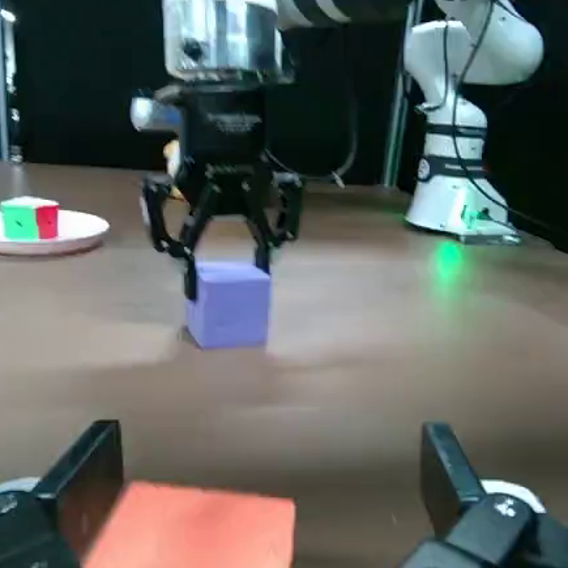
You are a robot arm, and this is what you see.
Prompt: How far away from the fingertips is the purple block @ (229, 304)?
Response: Approx. 265 mm.

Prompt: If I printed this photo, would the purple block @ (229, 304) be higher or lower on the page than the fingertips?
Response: Higher.

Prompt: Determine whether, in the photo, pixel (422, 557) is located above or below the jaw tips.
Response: Below.

